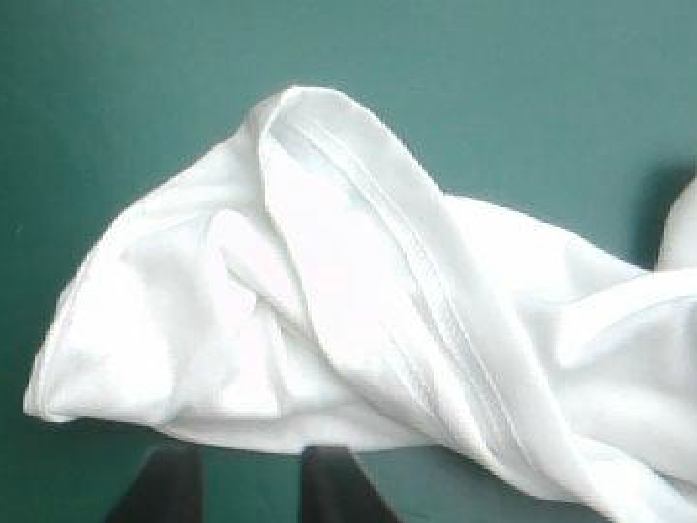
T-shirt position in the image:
(411, 332)
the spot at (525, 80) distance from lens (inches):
13
